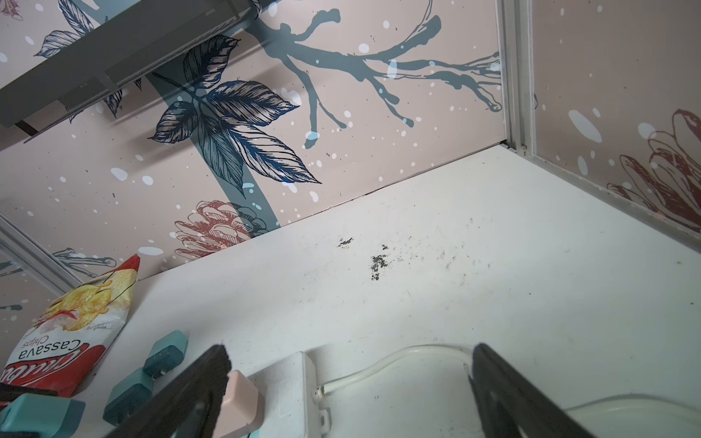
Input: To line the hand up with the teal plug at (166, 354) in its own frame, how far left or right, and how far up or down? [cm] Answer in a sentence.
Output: Move 24.9 cm to the left and 22.6 cm down.
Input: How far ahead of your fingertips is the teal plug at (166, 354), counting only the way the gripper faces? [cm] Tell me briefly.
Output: Around 16.2 cm forward.
